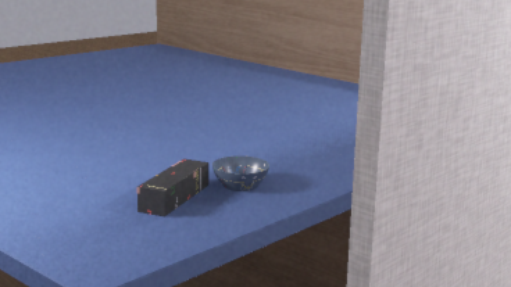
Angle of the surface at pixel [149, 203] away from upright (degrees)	0 deg
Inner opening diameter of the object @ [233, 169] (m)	0.087 m
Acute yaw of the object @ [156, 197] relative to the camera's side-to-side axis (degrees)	68 deg
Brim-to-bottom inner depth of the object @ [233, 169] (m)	0.033 m
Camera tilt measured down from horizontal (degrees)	17 deg
